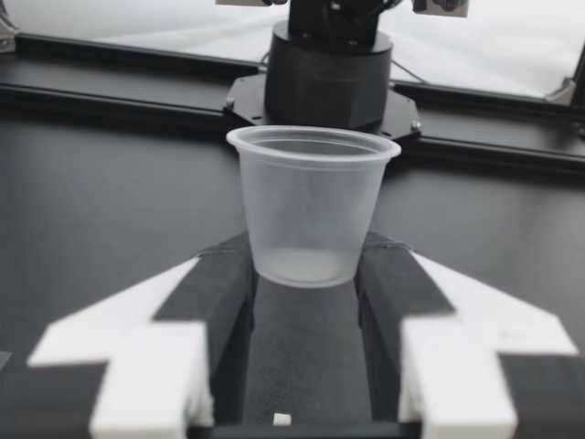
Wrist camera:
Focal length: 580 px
Operator: please estimate depth for point (x=158, y=260)
Robot: 0.392 m
Operator: Looking at this photo, what's the depth of point (x=195, y=112)?
Robot: 0.578 m
Operator: Need depth of point (x=406, y=195) from the camera.
Robot: 0.505 m
Operator: How far does the camera sit from point (x=524, y=291)?
Robot: 0.402 m
Operator: How far into the scene is point (x=441, y=67), counting from the camera?
Robot: 0.832 m
